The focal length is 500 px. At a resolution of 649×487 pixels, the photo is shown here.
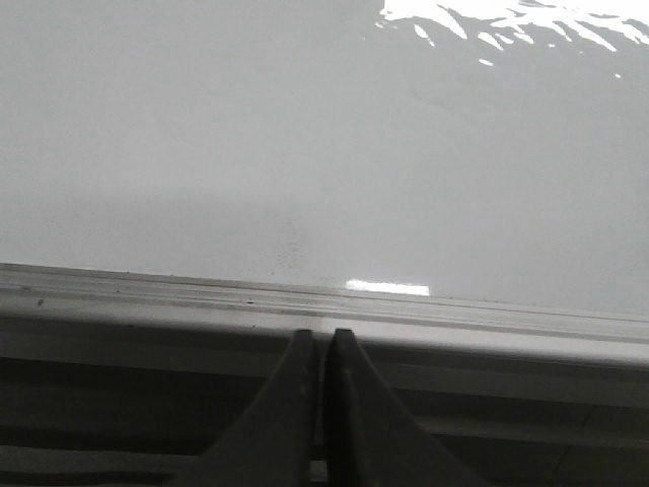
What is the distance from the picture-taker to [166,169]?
0.204m

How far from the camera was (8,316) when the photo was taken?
0.194m

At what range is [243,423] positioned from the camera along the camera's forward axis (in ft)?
0.246

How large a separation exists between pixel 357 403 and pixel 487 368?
13.2 cm

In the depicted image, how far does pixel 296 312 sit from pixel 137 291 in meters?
0.064

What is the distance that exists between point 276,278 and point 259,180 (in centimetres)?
4.1

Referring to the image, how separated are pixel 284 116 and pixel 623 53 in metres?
0.143

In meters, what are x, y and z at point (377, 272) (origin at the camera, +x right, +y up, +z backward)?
(0.021, -0.020, -0.201)

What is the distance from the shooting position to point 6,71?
20.7cm

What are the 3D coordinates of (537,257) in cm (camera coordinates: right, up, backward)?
(8.5, -1.4, -20.2)

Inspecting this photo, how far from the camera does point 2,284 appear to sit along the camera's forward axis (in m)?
0.198

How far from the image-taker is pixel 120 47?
20.8 cm

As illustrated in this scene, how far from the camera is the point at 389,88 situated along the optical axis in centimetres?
20.8

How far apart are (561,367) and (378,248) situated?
0.084 m

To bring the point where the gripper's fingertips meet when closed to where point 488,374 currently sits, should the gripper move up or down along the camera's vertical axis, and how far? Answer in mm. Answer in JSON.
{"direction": "down", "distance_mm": 27}

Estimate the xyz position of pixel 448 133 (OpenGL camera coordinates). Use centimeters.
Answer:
(5.1, 3.7, -20.6)

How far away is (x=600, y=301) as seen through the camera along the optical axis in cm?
20.1

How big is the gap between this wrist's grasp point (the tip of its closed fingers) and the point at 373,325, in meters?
0.082

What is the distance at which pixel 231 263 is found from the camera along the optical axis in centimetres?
20.1

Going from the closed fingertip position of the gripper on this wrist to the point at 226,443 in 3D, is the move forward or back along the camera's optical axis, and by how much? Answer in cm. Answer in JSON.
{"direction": "back", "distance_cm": 4.7}

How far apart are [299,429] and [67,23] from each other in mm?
204

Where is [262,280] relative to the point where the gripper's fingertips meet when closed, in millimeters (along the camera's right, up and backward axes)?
(-25, 10, -84)
